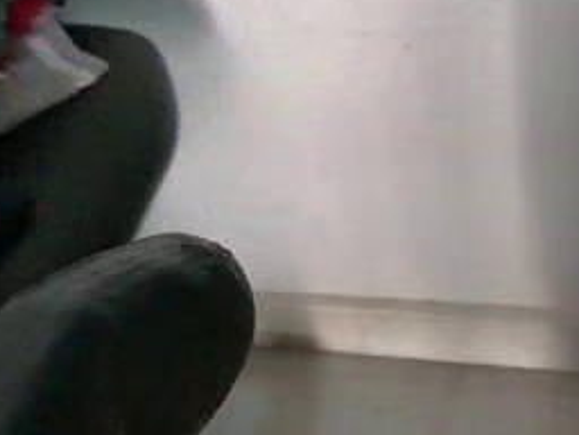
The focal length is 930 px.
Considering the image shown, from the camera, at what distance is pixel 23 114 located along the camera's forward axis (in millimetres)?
645

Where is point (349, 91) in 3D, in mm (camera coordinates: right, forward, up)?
(54, 820, 110)

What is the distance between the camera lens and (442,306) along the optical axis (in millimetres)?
957

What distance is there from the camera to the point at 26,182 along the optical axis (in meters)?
0.610

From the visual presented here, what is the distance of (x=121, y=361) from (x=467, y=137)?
761mm

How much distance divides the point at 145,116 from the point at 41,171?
0.293ft

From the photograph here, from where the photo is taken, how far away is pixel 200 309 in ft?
0.312

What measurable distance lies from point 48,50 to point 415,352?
0.524 metres

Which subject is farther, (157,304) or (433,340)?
(433,340)

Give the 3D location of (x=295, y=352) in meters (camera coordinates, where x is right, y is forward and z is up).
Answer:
(0.008, 1.054, -0.153)

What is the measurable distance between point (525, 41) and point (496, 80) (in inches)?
1.80

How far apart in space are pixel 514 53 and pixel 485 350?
35.9 cm

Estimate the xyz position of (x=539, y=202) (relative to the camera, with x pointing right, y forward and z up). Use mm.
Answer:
(231, 837, 13)

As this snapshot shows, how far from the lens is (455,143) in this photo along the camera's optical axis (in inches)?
32.41

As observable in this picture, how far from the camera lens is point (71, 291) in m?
0.080

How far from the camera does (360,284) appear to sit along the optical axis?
0.975m

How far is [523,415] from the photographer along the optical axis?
93.0cm

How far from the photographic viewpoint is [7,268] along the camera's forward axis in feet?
1.858

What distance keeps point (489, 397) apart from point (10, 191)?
1.832 ft
